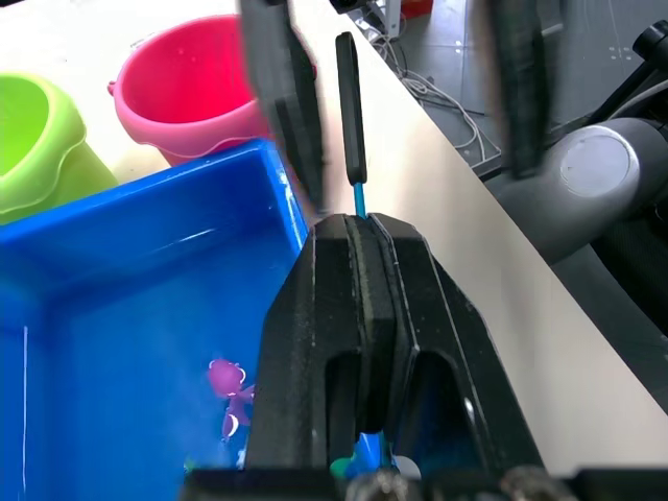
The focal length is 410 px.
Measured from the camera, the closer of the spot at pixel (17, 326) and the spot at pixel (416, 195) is the spot at pixel (17, 326).
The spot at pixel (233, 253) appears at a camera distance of 268 millimeters.
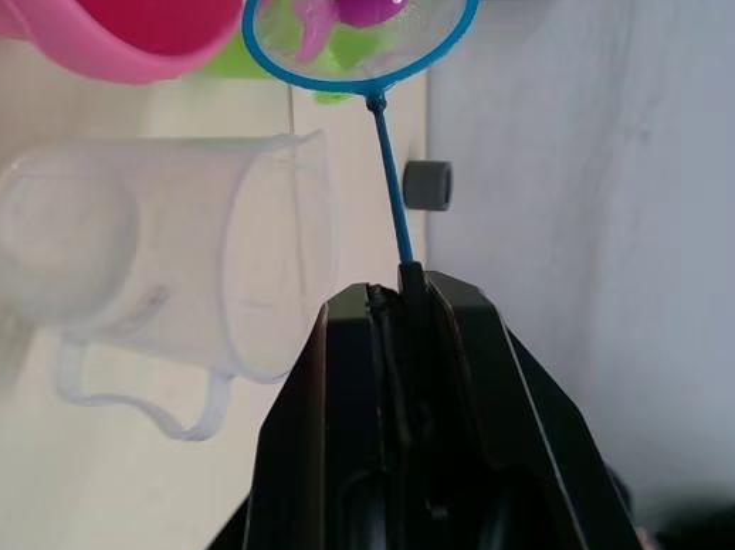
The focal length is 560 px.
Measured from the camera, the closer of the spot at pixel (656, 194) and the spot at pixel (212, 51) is the spot at pixel (212, 51).
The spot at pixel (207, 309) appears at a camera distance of 184 millimeters.
